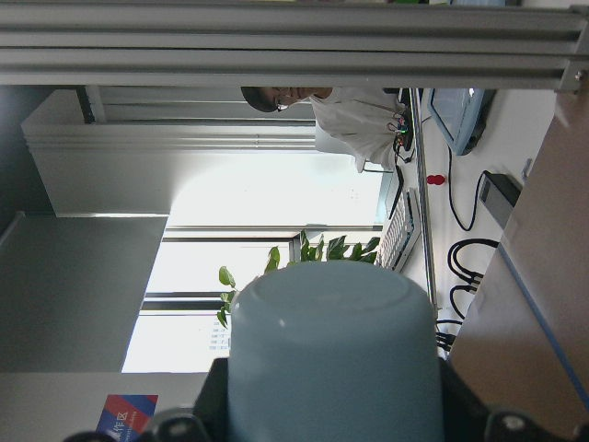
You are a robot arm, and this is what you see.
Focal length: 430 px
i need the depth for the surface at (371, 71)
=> Around 14.2 inches.
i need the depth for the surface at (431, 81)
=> Around 14.4 inches.
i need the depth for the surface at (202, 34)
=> Around 13.2 inches.
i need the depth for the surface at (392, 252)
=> Around 45.7 inches.
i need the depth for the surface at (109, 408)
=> Around 96.0 inches.
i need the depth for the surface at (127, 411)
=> Around 95.7 inches.
